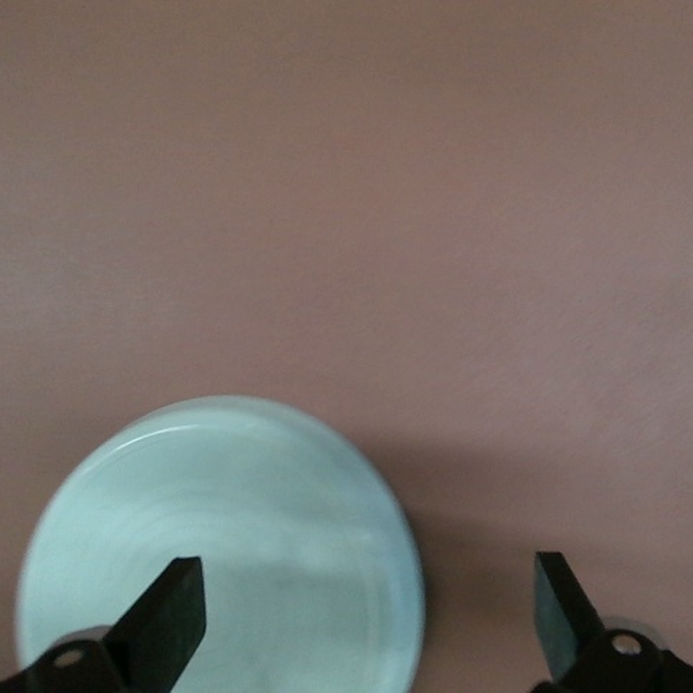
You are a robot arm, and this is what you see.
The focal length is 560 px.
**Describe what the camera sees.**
A round, pale blue-green object that looks like a plate or lid sits on a plain brownish-pink surface. The dark fingers of a gripper reach in from the bottom corners, with the left one overlapping the round object. A soft shadow falls on the surface to the right of it.

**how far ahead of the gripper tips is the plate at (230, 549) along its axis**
6.2 centimetres

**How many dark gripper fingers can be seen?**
Two gripper fingers

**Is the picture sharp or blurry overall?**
Blurry

